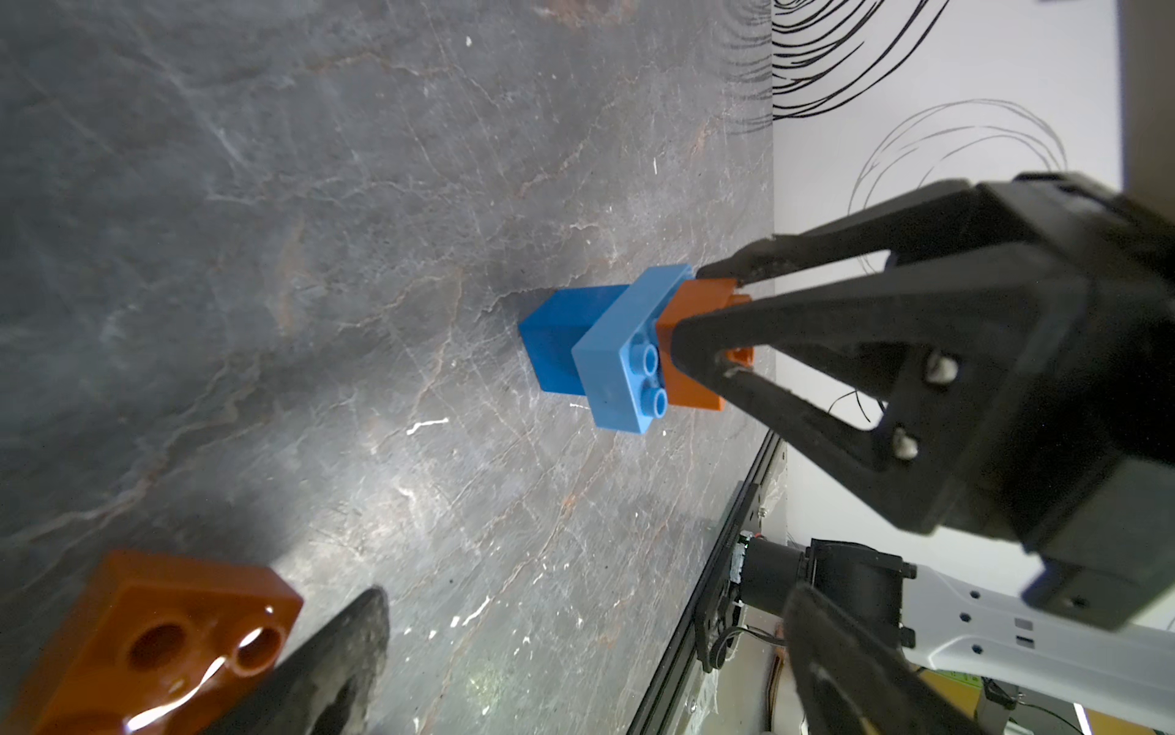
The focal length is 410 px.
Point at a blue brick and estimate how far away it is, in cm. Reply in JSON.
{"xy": [614, 356], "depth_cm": 12.7}
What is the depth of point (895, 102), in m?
0.473
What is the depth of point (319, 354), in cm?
10.9
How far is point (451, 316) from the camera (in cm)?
14.2
